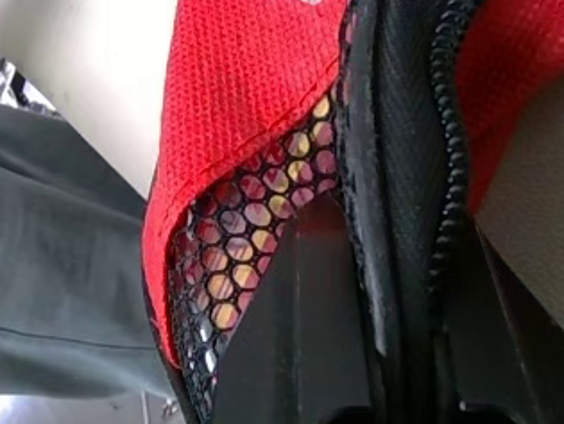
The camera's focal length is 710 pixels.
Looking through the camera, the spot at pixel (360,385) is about 0.061 metres away.
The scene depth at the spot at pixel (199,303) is 0.100 metres.
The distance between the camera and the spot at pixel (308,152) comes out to 0.095 metres.
